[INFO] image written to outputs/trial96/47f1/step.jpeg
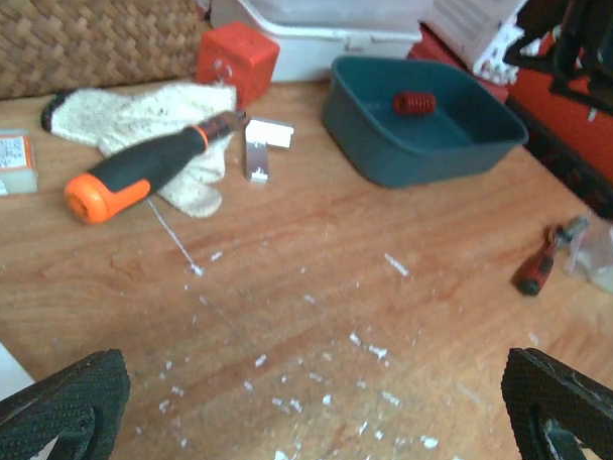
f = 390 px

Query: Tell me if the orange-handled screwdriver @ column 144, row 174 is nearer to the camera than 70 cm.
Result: yes
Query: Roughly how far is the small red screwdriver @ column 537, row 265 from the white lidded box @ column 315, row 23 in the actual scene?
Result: around 34.9 cm
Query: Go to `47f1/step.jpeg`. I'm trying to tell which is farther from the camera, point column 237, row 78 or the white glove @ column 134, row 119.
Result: point column 237, row 78
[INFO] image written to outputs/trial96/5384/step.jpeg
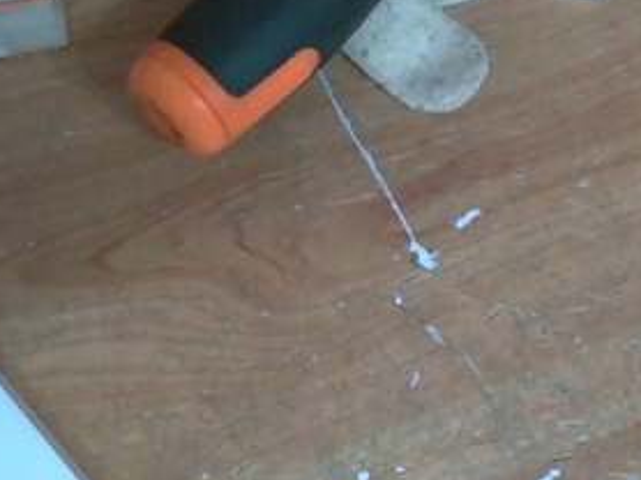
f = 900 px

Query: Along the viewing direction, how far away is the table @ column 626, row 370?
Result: around 27.4 cm
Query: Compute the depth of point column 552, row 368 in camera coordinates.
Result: around 27.3 cm
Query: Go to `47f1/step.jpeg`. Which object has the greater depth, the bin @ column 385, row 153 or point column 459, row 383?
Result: the bin @ column 385, row 153
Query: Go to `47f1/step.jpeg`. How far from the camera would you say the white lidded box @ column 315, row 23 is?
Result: around 43.1 cm
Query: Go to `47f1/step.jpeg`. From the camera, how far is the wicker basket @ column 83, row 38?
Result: around 31.4 cm
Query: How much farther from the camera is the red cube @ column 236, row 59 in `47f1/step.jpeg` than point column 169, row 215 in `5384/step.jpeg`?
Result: 10.0 cm
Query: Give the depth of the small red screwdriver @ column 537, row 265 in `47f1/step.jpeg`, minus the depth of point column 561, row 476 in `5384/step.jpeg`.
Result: 12.9 cm
